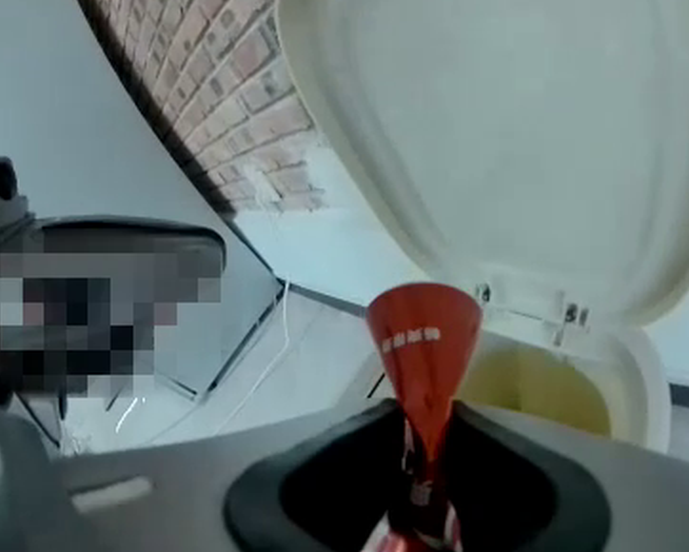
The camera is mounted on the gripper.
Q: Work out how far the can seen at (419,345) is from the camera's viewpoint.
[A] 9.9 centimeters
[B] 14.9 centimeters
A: A
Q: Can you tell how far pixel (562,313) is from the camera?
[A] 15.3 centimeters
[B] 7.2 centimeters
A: A
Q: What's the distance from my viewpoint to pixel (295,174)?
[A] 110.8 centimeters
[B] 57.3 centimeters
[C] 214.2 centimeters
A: B
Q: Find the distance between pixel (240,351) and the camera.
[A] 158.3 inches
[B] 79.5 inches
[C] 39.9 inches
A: C
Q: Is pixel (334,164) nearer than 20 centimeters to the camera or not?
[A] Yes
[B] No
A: B
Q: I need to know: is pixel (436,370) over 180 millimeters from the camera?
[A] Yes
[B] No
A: B
